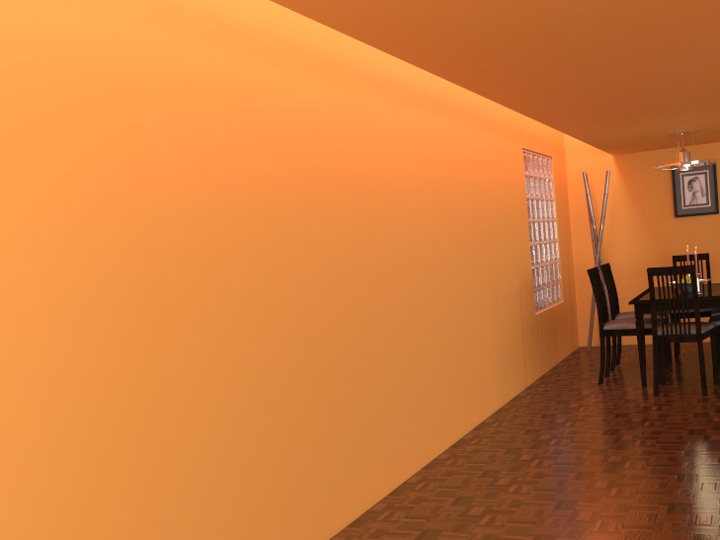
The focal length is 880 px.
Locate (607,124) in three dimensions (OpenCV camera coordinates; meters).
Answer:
(1.56, -0.91, 5.54)

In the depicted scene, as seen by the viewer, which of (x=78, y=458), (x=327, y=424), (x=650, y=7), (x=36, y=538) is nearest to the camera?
(x=36, y=538)

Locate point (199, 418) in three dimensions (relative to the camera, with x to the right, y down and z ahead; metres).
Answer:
(-0.47, 0.43, 2.55)

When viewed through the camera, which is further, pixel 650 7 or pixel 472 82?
pixel 472 82

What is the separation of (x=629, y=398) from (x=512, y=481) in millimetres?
1910

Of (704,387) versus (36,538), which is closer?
(36,538)

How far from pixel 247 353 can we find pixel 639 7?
5.29 ft

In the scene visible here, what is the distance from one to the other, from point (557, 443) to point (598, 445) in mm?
210

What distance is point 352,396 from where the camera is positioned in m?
3.51

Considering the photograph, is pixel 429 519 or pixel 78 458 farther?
pixel 429 519

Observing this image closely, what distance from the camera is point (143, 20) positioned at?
8.09 feet

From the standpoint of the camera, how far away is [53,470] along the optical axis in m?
2.02

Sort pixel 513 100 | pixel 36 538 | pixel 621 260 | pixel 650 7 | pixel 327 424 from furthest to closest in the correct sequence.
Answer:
pixel 621 260 > pixel 513 100 > pixel 327 424 > pixel 650 7 > pixel 36 538

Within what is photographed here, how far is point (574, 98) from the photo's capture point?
4.32m

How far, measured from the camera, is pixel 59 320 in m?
2.07

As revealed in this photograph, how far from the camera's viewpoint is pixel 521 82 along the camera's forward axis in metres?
3.75

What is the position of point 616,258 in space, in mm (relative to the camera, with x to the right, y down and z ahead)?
(2319, -106, 7884)

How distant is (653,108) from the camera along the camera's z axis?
16.2 feet

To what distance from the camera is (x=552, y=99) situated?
4.29m

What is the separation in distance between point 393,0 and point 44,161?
0.99 metres

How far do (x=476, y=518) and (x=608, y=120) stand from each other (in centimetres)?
295

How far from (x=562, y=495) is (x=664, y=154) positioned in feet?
16.2

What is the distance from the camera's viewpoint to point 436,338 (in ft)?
14.7
